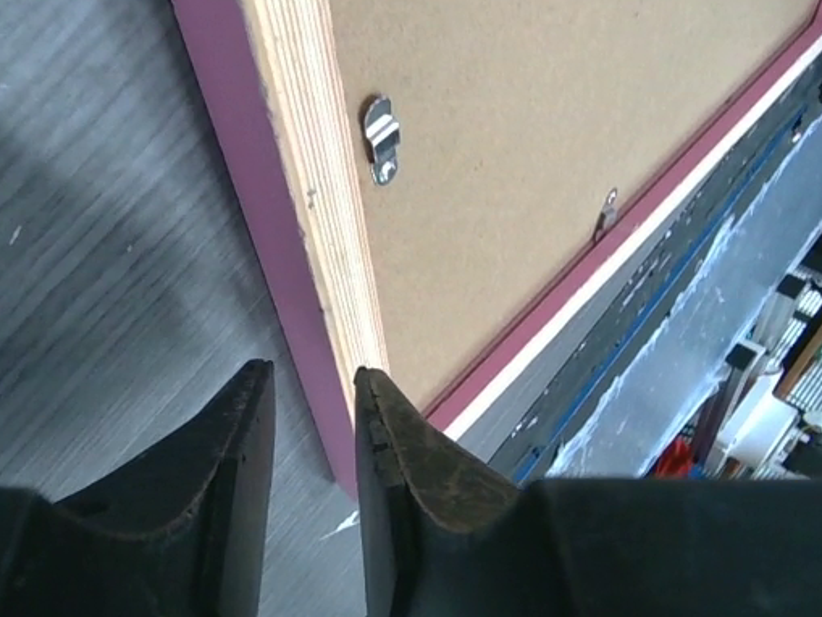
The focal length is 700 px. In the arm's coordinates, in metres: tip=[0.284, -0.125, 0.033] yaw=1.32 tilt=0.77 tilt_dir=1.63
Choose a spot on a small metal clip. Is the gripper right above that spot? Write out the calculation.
Small metal clip: pixel (380, 136)
Going straight down, the gripper lands at: (247, 325)
Gap right in the image ≈ 0.035 m
Gap up in the image ≈ 0.039 m
Image right, in the arm's axes = (cos(yaw), sin(yaw)) = (cos(1.32), sin(1.32)) = (0.248, 0.969)
Image up, in the arm's axes = (-sin(yaw), cos(yaw)) = (-0.969, 0.248)
Move = gap right × image right + gap up × image up = 0.035 × (0.248, 0.969) + 0.039 × (-0.969, 0.248) = (-0.029, 0.044) m
Goal = tip + move = (0.284, -0.125) + (-0.029, 0.044) = (0.255, -0.081) m
Length of the move = √((-0.029)² + 0.044²) = 0.053 m
Lined up (within 0.02 m)? 0.053 ≥ 0.02, so no
